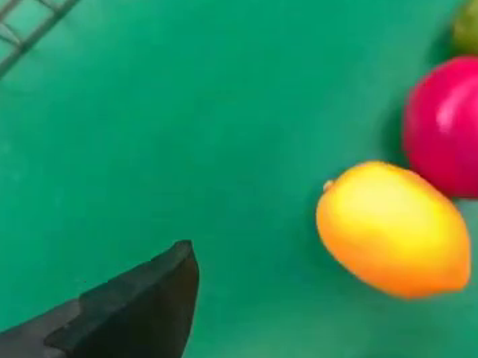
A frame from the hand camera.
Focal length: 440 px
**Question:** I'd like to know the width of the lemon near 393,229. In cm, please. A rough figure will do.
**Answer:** Roughly 5 centimetres.

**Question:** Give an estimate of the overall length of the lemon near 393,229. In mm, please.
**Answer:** 75 millimetres end to end.

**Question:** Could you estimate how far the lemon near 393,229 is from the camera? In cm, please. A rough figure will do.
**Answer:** Somewhere near 18 centimetres.

